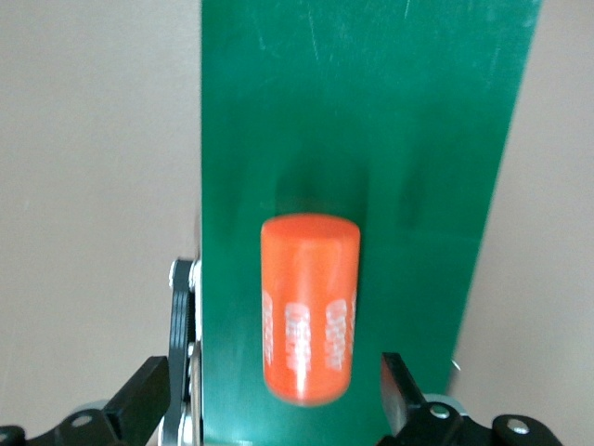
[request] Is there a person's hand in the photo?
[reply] No, none is visible.
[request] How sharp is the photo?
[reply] The photo is somewhat blurry, and the white markings are hard to read.
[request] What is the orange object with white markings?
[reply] A cylindrical container, like a can or bottle
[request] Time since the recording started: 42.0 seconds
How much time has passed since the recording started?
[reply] 42.0 seconds
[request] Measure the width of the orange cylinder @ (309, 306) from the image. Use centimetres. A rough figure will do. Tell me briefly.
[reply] The orange cylinder @ (309, 306) is approximately 5 centimetres in width.
